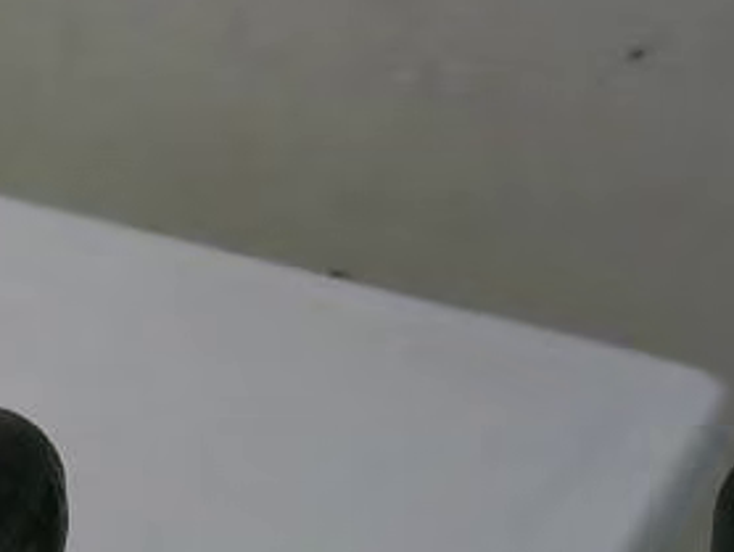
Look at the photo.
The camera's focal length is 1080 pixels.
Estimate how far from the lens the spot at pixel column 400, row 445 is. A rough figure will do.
I'd estimate 36 centimeters.
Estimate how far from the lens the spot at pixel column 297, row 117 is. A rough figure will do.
I'd estimate 82 centimeters.
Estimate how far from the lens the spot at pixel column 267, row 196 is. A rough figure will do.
I'd estimate 84 centimeters.
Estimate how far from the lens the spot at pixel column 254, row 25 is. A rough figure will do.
I'd estimate 82 centimeters.
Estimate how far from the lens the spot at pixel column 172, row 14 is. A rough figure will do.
I'd estimate 84 centimeters.
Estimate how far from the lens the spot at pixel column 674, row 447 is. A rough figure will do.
I'd estimate 39 centimeters.
